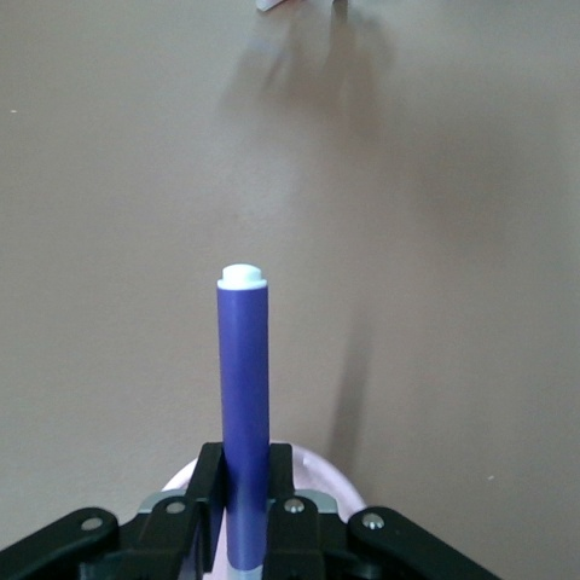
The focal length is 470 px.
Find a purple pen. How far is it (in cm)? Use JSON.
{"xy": [242, 289], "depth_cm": 13.2}
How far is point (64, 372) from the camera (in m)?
0.301
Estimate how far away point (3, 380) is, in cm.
29.9
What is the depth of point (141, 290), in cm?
32.8
